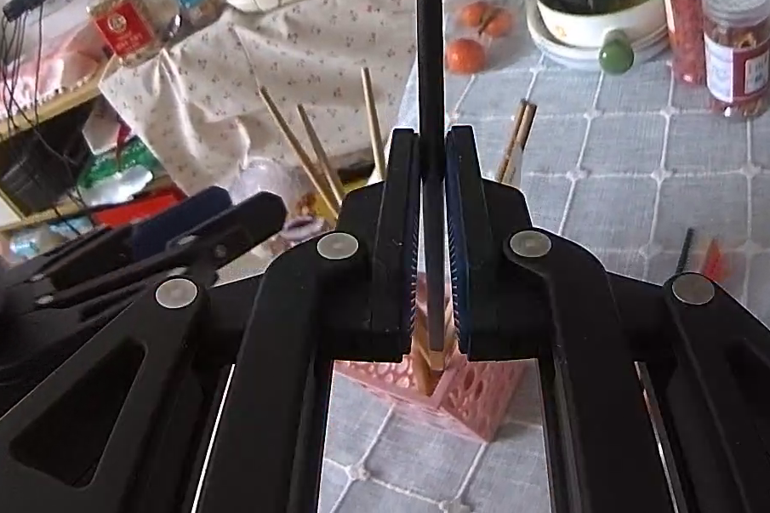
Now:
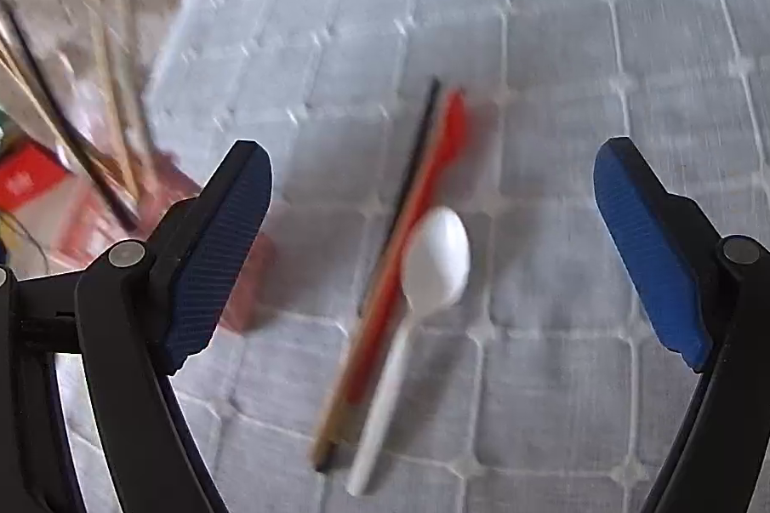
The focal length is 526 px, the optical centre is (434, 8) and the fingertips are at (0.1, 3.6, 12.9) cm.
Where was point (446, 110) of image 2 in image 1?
[702, 258]
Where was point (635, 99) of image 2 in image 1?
out of view
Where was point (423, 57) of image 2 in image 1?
[676, 207]
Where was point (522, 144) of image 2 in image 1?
[764, 291]
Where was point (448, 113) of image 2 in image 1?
[705, 261]
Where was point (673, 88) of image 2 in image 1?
out of view
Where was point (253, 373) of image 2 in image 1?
[493, 478]
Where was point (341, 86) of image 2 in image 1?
[597, 224]
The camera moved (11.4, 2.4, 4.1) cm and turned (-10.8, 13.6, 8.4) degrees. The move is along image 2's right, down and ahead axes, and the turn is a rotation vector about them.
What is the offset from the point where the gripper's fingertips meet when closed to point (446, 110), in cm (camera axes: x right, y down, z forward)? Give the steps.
In image 1: (702, 258)
Lens distortion: too large to triangulate
Depth ≈ 29.9 cm
Right of the camera = (x - centre x) · depth / focal length = (446 - 434) · 29.9 / 526 = 0.7 cm
Down from the camera = (y - centre y) · depth / focal length = (110 - 8) · 29.9 / 526 = 5.8 cm
Offset = (right, down, depth) - fingertips = (0.7, 5.8, 29.9) - (0.1, 3.6, 12.9) = (0.6, 2.2, 17.0) cm
Is that point where the fingertips would close? no
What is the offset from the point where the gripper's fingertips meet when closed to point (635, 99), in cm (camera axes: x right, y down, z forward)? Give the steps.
In image 1: out of view, so can't triangulate
Depth ≈ 27.5 cm
Right of the camera ≈ 11.2 cm
Down from the camera ≈ 5.1 cm
Offset = (right, down, depth) - fingertips = (11.2, 5.1, 27.5) - (0.1, 3.6, 12.9) = (11.1, 1.5, 14.6) cm
Is that point where the fingertips would close? no
